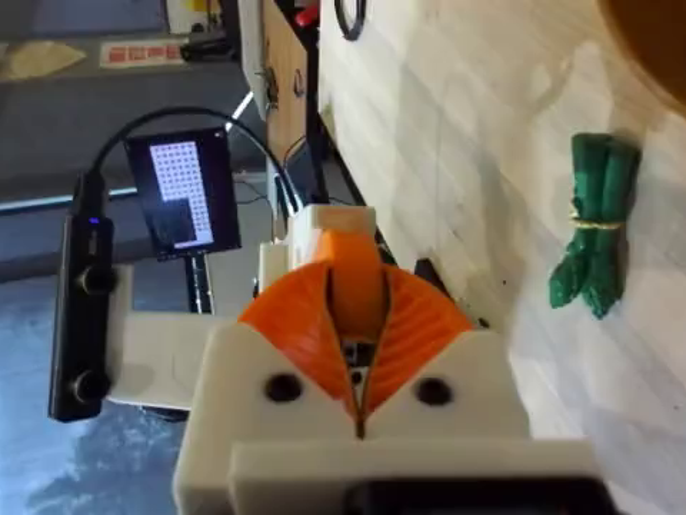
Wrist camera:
The distance from the camera to the vegetable at <593, 222> is 0.27m.
In this photo, of the spot at <12, 389> and the spot at <159, 199>, the more distant one is the spot at <12, 389>.
When the spot at <53, 149> and the spot at <226, 158> are compared by camera distance, the farther is the spot at <53, 149>.
The spot at <12, 389> and the spot at <159, 199> are 1.06m apart.
